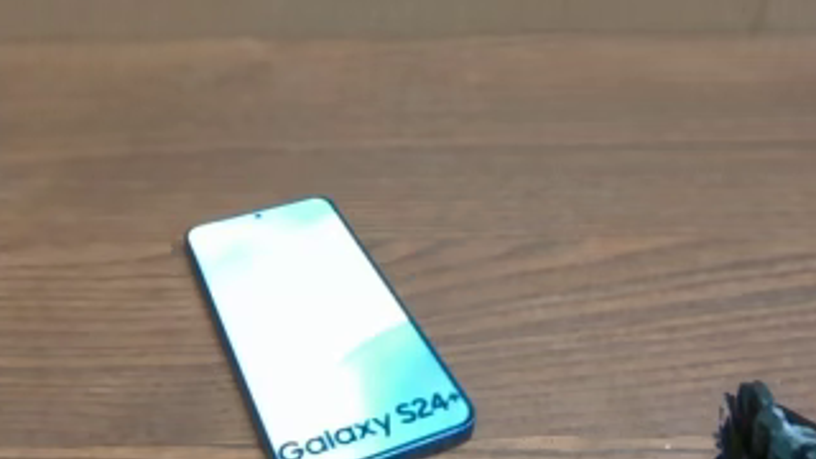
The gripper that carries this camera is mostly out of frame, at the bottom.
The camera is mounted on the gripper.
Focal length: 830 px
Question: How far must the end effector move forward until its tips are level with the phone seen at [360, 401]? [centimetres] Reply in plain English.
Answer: Along where the gripper points, the separation between its tips and the phone seen at [360, 401] is 16.1 cm.

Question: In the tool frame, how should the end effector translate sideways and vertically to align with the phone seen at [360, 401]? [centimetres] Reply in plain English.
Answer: The sideways and vertical offset from the gripper's axis to the phone seen at [360, 401] is 0.9 cm to the right and 14.7 cm down.

